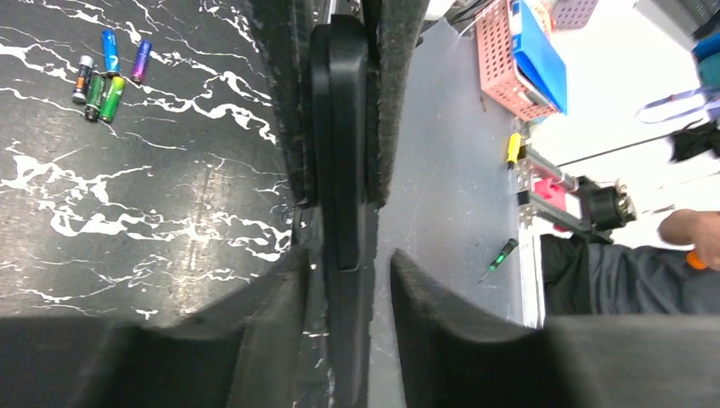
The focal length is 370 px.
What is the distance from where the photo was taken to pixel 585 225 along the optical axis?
947 mm

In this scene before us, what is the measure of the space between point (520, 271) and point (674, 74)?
6.616 ft

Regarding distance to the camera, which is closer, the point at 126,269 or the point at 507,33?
the point at 126,269

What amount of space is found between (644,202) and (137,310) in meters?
1.113

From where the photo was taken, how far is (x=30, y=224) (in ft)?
0.937

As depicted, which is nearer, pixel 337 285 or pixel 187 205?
pixel 337 285

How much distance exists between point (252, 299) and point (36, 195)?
1.012 ft

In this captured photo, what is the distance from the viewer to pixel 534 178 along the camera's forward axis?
85.0 cm

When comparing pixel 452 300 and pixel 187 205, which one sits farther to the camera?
pixel 187 205

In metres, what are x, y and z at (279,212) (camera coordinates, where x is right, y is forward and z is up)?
(-0.085, 0.424, -0.005)

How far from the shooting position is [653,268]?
0.865 meters

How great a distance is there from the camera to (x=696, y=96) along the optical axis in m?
1.843

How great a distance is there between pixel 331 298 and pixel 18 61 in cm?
36.6

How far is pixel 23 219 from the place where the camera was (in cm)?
28.3

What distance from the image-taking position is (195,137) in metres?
0.381

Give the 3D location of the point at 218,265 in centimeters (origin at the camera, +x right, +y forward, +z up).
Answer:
(-13.6, 36.9, -5.8)

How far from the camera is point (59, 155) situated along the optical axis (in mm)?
306
